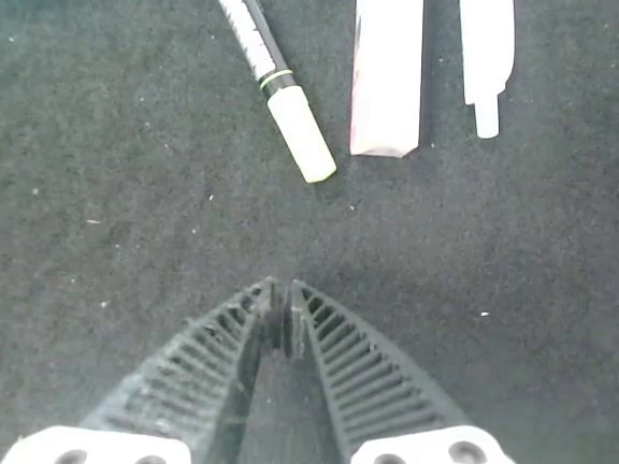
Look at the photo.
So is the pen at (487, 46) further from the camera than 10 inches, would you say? nope
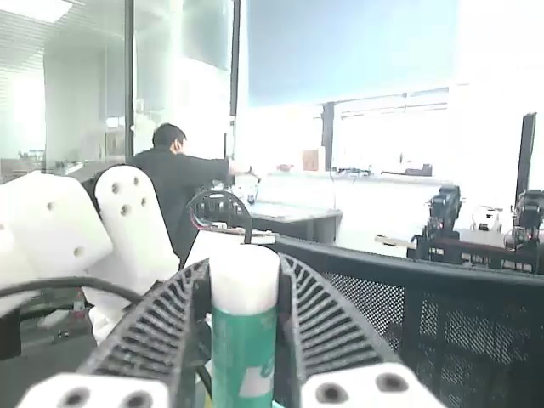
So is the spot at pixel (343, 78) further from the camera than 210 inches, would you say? nope
